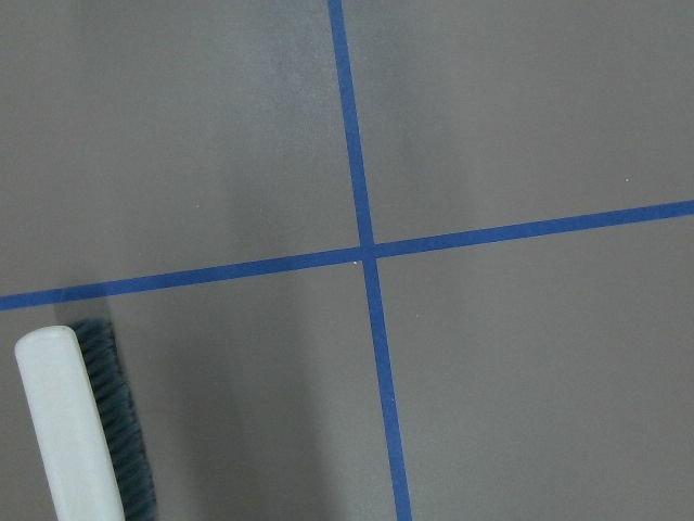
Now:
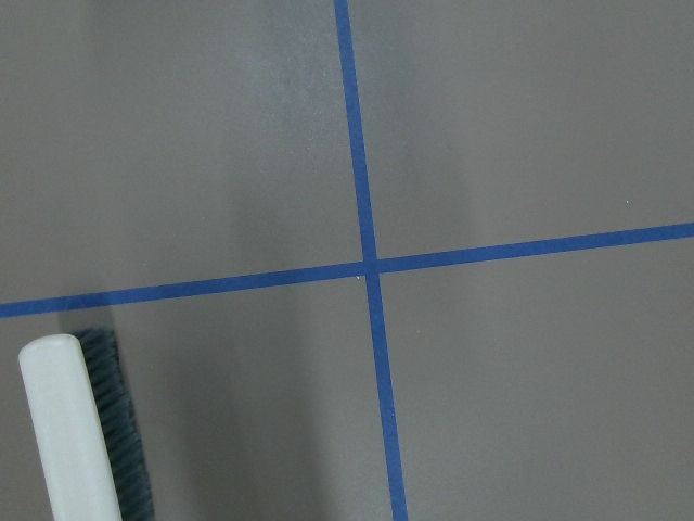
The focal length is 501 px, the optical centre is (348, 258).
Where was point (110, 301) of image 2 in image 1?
[106, 292]
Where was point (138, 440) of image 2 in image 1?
[138, 430]
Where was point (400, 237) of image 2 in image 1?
[397, 221]
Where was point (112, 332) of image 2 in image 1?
[108, 323]
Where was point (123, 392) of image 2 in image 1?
[121, 382]
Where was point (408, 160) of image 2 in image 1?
[403, 142]
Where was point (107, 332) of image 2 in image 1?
[104, 323]
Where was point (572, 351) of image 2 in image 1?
[572, 332]
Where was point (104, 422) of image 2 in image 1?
[103, 413]
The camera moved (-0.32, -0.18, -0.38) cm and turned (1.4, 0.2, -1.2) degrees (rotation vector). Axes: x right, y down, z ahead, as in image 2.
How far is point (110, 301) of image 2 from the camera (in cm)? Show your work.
In image 1: (106, 292)
Lens distortion: small
Without the rotation = (106, 292) rotated by (-1.4, -0.2, 1.2) degrees = (103, 299)
Disparity in x = 103 - 110 = -7 px, too small to triangulate
Depth by eye ≈ 35.7 cm
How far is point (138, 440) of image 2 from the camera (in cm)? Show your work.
In image 1: (138, 430)
Lens distortion: small
Without the rotation = (138, 430) rotated by (-1.4, -0.2, 1.2) degrees = (130, 440)
Disparity in x = 130 - 138 = -8 px, too small to triangulate
Depth by eye ≈ 34.8 cm
